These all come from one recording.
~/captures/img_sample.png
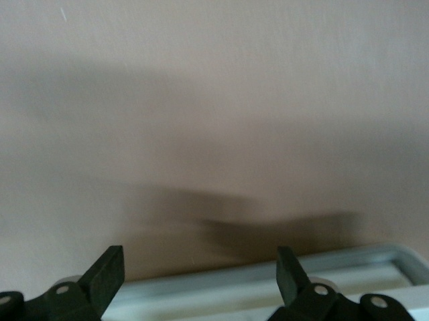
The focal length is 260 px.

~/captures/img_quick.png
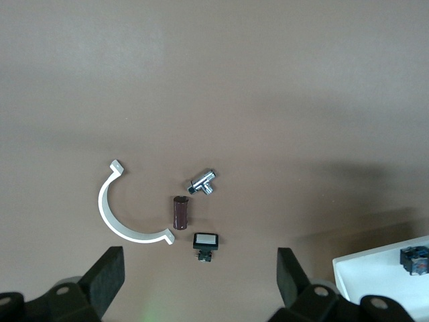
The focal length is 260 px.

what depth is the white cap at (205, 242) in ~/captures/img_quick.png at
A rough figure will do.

It's 519mm away.

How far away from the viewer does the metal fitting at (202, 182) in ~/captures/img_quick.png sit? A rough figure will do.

486mm from the camera.

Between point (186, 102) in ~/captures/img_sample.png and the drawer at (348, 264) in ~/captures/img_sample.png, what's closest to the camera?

Point (186, 102) in ~/captures/img_sample.png is in front.

